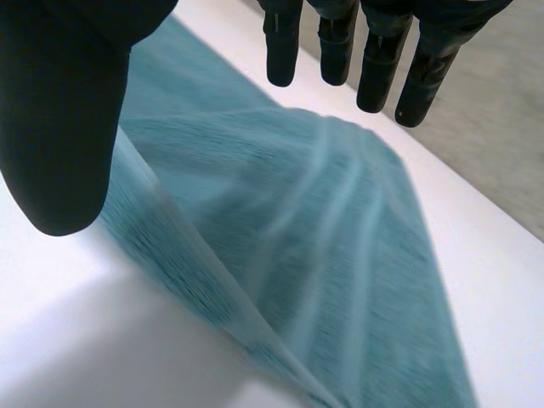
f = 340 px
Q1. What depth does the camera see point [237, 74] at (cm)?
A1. approximately 57.8 cm

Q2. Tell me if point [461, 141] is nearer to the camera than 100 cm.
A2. yes

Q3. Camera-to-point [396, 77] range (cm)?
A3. approximately 63.3 cm

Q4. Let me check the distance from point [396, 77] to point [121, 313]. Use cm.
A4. approximately 60.4 cm

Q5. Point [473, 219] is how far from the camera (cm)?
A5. approximately 55.2 cm

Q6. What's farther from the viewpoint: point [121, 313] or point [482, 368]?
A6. point [482, 368]

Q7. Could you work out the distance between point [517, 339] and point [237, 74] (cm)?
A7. approximately 56.7 cm

